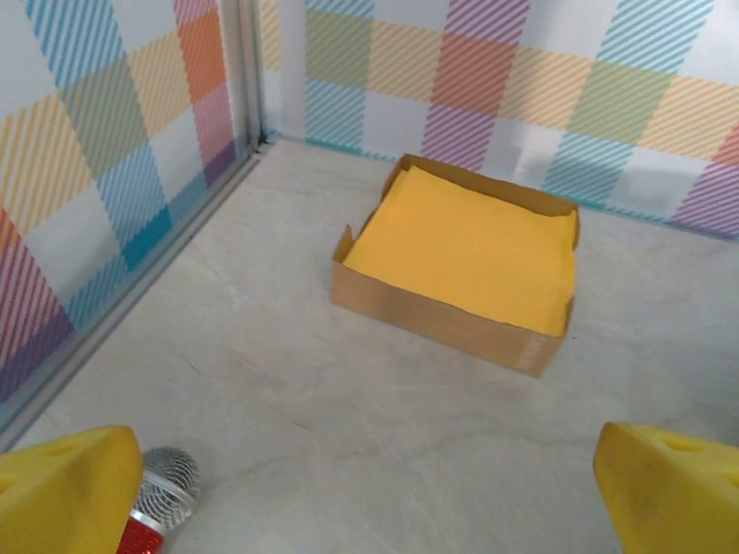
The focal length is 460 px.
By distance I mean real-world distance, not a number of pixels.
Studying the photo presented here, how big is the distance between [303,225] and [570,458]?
0.35 meters

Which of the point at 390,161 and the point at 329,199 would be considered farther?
the point at 390,161

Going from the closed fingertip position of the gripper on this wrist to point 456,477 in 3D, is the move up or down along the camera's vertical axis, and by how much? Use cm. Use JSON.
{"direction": "down", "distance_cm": 11.2}

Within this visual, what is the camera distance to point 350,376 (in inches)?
15.22

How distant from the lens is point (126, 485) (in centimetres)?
8.9

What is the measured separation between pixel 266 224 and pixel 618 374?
1.273ft

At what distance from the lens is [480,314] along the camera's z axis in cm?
40.7

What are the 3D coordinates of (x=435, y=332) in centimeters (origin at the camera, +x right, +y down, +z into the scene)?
(6.6, 4.9, 41.1)

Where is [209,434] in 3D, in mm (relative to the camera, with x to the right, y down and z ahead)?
(-116, 118, 341)

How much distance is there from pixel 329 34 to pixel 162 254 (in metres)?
0.34

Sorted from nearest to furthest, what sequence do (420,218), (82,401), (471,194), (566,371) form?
(82,401) → (566,371) → (420,218) → (471,194)

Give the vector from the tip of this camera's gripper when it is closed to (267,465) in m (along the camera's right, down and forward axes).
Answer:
(-0.070, 0.101, 0.236)

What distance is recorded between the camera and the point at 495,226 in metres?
0.50

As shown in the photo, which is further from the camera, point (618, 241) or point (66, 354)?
point (618, 241)

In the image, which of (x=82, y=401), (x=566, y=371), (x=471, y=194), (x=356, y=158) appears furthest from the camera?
(x=356, y=158)

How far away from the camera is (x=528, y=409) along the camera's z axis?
37.9 cm

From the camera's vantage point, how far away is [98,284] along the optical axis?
467mm

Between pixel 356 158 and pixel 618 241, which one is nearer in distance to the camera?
pixel 618 241

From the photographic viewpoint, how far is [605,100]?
0.54 m

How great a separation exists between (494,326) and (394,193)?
0.681ft

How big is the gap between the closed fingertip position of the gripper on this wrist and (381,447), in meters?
0.27

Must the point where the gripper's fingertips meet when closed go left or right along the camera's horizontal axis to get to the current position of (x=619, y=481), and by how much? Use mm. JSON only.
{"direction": "right", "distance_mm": 48}

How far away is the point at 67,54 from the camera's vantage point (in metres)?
0.36

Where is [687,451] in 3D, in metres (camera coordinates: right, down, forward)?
(0.054, 0.029, 0.075)

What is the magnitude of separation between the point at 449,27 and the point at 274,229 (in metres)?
0.31

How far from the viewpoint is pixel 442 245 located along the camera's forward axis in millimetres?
470

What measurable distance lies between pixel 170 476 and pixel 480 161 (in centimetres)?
53.5
